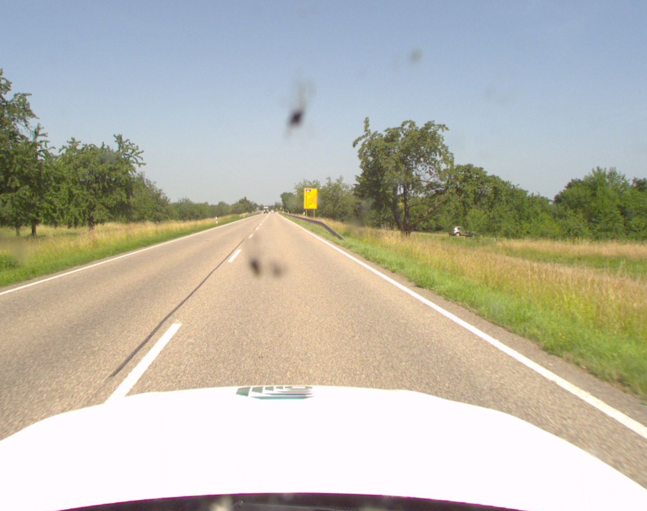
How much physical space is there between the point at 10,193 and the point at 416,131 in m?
25.1

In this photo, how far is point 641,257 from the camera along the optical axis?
30.4 meters

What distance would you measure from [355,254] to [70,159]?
4390 cm

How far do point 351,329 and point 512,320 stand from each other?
2091 millimetres

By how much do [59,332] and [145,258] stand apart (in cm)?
924

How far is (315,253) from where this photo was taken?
16.5 metres

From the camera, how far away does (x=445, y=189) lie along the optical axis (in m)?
30.9

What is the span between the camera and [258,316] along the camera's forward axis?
6.74 m

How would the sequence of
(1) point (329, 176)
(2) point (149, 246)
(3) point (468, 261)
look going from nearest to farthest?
(3) point (468, 261)
(2) point (149, 246)
(1) point (329, 176)

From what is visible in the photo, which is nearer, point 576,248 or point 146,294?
point 146,294

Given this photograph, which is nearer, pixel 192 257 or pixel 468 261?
pixel 468 261

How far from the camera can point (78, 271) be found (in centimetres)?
1130

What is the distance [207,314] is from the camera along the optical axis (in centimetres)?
677

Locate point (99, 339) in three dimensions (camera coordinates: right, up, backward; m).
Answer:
(-2.69, -0.99, -5.41)

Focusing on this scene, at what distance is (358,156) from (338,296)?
1864cm

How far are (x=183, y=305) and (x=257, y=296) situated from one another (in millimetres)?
1389

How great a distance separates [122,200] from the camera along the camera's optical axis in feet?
161

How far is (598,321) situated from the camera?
7.80m

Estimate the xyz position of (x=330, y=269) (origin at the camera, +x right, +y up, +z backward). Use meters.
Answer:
(0.11, -0.33, -11.93)

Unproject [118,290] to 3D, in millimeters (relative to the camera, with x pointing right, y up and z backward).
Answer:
(-3983, -665, -8699)

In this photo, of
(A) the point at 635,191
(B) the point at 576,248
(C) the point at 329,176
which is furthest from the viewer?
(A) the point at 635,191

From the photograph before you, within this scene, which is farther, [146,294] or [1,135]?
[1,135]

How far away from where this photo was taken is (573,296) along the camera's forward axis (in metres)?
8.75
